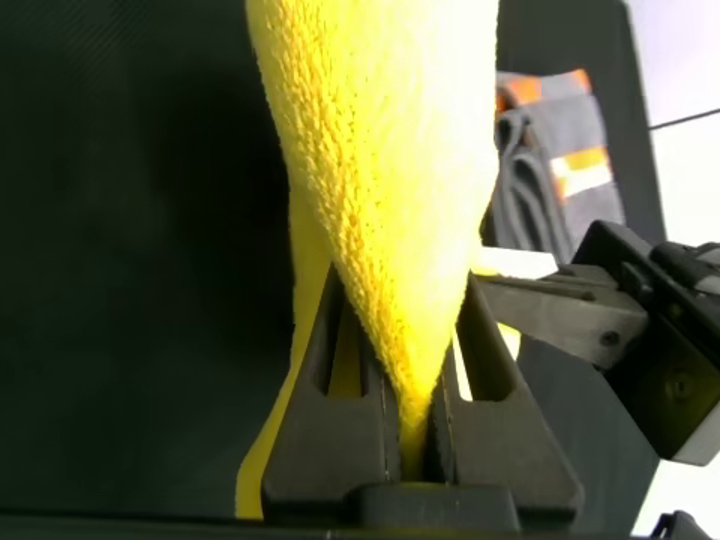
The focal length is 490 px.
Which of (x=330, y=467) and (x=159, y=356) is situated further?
(x=159, y=356)

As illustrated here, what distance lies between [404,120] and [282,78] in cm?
2.1

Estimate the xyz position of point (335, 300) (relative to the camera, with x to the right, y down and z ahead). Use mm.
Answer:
(-5, 6, 99)

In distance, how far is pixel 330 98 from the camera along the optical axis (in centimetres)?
7.2

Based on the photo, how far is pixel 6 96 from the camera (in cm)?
14.0

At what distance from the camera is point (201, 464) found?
0.578 feet

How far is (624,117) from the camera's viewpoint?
24.65 inches

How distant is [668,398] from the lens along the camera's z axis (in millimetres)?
182

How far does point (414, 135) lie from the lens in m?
0.071

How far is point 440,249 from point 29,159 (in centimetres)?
13.5

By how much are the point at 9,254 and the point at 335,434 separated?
0.122m

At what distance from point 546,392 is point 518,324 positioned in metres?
0.240

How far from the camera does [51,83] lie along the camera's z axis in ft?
0.488

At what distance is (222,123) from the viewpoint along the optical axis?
0.636 ft

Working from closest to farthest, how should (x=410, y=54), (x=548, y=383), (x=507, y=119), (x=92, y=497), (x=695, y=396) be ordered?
(x=410, y=54) → (x=92, y=497) → (x=695, y=396) → (x=507, y=119) → (x=548, y=383)

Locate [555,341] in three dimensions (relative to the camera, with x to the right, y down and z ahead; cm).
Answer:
(7.6, 2.8, 19.2)

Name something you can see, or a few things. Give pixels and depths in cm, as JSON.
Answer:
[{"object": "cloth", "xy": [387, 180], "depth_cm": 7.3}]

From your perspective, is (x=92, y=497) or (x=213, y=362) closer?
(x=92, y=497)
